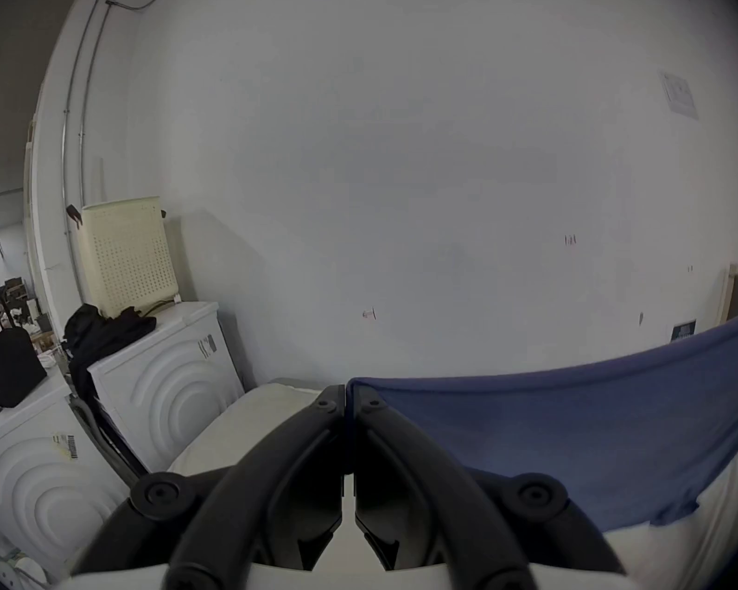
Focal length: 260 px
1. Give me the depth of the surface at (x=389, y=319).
Approx. 87.5 cm
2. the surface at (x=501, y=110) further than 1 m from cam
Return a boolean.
False
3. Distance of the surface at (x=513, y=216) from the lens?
Approx. 64.0 cm
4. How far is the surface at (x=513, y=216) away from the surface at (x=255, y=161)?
Approx. 90.4 cm
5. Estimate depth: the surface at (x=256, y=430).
Approx. 68.9 cm
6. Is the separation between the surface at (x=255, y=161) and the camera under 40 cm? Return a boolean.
False
